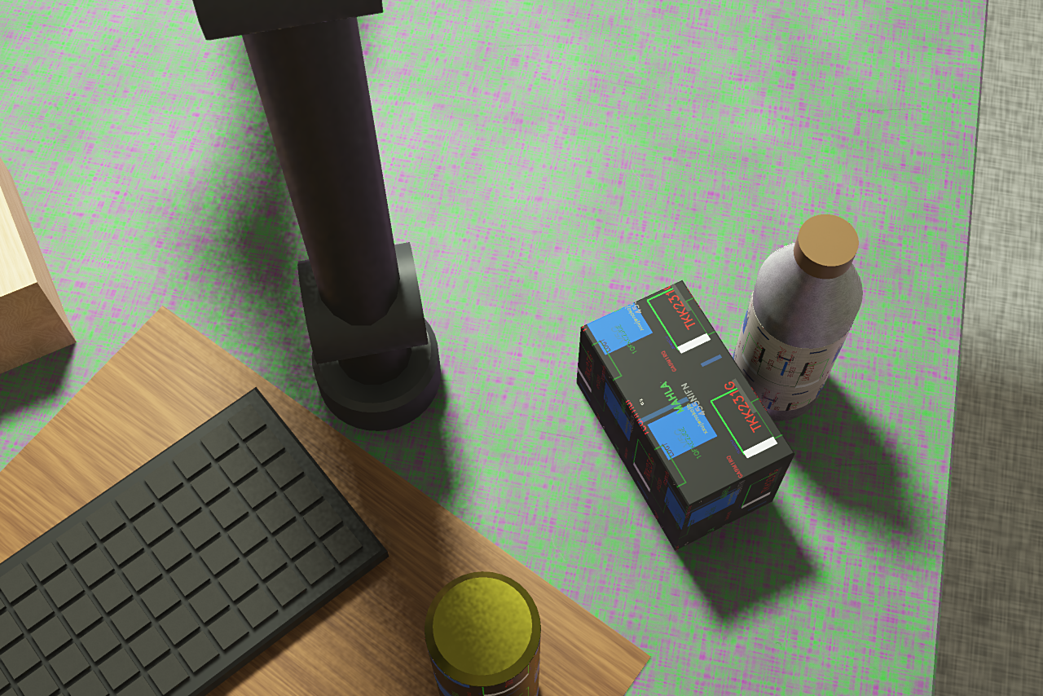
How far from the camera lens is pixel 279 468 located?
77.5 centimetres

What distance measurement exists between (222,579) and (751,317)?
322mm

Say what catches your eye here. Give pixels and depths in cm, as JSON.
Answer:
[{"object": "can", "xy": [484, 637], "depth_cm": 61.3}]

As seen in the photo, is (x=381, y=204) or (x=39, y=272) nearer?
(x=381, y=204)

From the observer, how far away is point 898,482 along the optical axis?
0.789m

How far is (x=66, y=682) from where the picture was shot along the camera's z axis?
0.721 meters

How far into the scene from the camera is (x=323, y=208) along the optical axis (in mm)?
592

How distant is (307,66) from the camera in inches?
19.41

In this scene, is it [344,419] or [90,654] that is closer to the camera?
[90,654]

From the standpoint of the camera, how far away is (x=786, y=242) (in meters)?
0.861

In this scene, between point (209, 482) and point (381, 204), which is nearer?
point (381, 204)

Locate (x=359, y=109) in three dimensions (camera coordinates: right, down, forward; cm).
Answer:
(-6.4, -9.5, 54.0)

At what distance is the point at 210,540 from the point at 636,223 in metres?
0.328

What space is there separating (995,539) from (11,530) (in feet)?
4.173

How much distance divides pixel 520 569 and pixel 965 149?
407 millimetres

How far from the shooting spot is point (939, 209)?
2.860ft

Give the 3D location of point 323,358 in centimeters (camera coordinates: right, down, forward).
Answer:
(-10.5, 0.5, 72.3)

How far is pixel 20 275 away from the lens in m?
0.766
